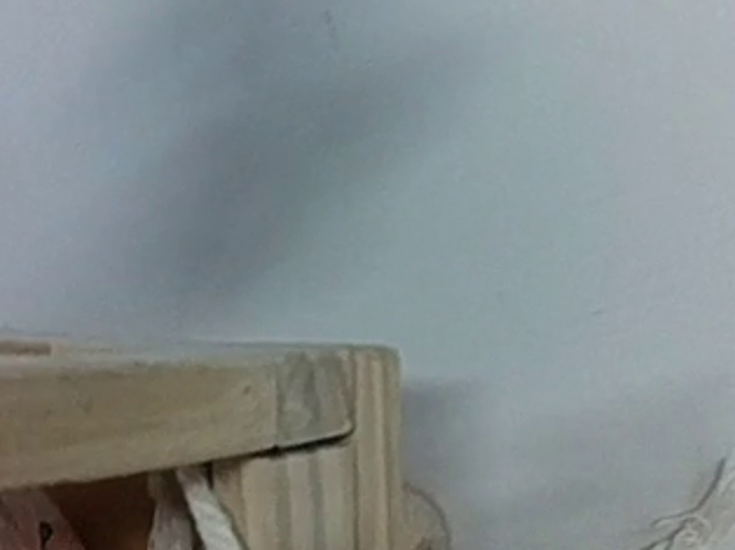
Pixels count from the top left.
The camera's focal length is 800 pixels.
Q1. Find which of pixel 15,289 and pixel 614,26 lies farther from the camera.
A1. I'd go with pixel 15,289.

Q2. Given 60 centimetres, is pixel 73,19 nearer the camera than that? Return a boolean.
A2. true

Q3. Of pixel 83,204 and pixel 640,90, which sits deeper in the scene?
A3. Pixel 83,204 sits farther back.

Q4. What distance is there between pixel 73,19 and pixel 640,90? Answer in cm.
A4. That's roughly 30.7 centimetres.

